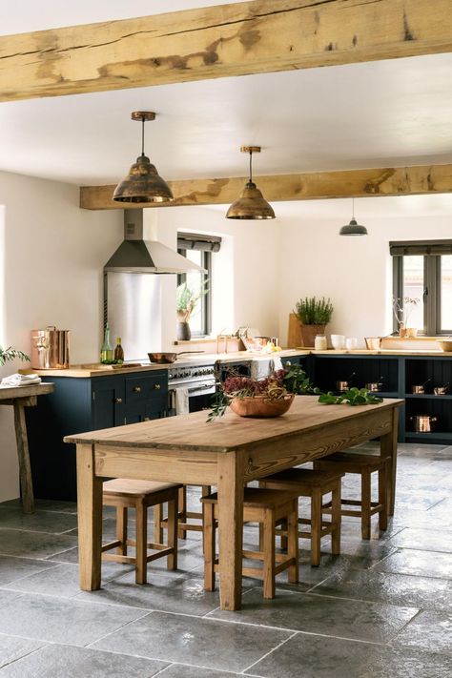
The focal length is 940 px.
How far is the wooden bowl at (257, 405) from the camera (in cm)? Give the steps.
Edges: (229, 406), (292, 404)
Actual size: about 35.3 cm
Apparent size = sqrt((292 - 229)^2 + (406 - 404)^2) = 63 px
Distance = focal length * actual size / apparent size = 940 * 35.3 / 63 = 526.7 cm
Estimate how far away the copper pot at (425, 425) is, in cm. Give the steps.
Edges: (410, 421), (437, 421)
Actual size: about 29.4 cm
Apparent size = 437 - 410 = 27 px
Distance = focal length * actual size / apparent size = 940 * 29.4 / 27 = 1023.6 cm
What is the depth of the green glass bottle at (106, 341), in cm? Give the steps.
Edges: (108, 322), (106, 364)
Actual size: about 35.4 cm
Apparent size = sqrt((108 - 106)^2 + (364 - 322)^2) = 42 px
Distance = focal length * actual size / apparent size = 940 * 35.4 / 42 = 792.3 cm
